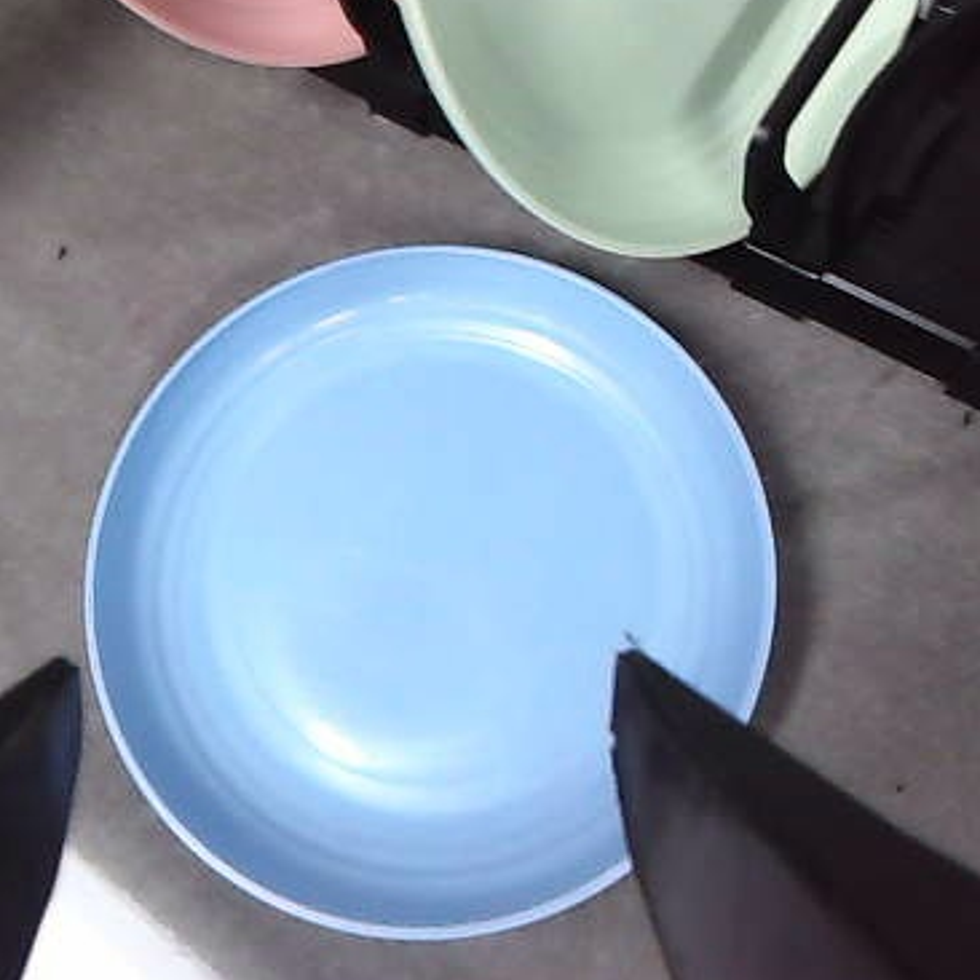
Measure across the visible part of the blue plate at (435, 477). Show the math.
Physical size ≈ 19.8 cm
Opposite edges: (209, 861), (637, 312)
Apparent size = √((637 − 209)² + (861 − 312)²) = 696 px
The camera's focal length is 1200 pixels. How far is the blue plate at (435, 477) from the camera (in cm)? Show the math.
Depth = focal length × physical size ÷ apparent size = 1200 × 19.8 ÷ 696 = 34.1 cm
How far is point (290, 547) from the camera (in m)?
0.379
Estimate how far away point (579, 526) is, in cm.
35.9
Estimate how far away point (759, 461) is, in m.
0.359
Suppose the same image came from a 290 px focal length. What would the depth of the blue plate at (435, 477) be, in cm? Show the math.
Depth = focal length × physical size ÷ apparent size = 290 × 19.8 ÷ 696 = 8.2 cm
